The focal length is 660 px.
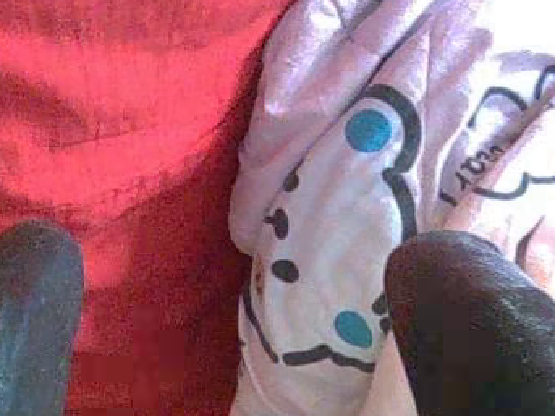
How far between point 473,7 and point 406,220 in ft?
0.423

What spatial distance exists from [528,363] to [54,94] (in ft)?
0.880

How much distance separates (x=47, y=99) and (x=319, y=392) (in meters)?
0.286

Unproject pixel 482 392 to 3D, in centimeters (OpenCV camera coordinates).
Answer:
(2.3, 2.1, 7.8)

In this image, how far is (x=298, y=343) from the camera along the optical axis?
46.4cm

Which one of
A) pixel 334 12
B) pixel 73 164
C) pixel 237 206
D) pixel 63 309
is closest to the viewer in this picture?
pixel 63 309

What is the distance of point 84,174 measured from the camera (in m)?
0.358

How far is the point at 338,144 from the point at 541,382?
354 millimetres

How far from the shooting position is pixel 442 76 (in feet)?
1.308

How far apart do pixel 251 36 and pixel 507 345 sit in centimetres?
34.4

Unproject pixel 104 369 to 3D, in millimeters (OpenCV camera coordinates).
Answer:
(-141, 132, 519)

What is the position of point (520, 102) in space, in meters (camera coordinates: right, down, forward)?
(0.139, -0.061, 0.403)

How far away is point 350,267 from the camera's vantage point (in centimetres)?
42.5

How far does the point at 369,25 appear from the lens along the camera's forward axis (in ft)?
1.343

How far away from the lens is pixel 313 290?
446 mm

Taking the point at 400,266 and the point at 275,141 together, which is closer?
the point at 400,266

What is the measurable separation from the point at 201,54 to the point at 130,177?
88 millimetres

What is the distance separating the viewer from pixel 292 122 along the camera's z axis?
17.02 inches

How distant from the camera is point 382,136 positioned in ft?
1.338

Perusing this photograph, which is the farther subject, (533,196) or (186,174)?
(186,174)

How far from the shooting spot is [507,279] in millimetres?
86

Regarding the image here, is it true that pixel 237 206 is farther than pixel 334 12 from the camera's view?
Yes

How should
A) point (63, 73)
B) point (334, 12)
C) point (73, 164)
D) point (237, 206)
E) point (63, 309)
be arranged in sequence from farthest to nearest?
point (237, 206), point (334, 12), point (73, 164), point (63, 73), point (63, 309)
